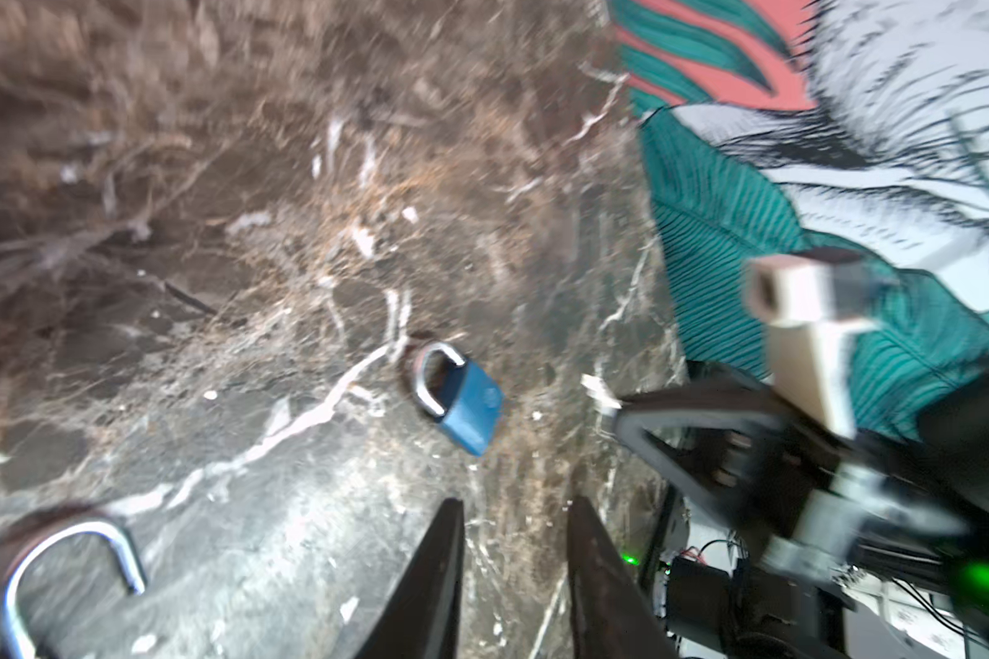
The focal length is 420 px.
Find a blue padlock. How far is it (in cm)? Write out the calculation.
Position in the image: (467, 410)
Opposite edges: (435, 418), (480, 369)
Span in the image = √((480 − 435)² + (418 − 369)²) = 67 px
Actual span ≈ 3.3 cm
Depth = focal length × actual span ÷ span in the image = 420 × 3.3 ÷ 67 = 20.7 cm
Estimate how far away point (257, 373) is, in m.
0.151
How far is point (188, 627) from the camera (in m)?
0.131
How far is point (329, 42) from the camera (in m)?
0.182
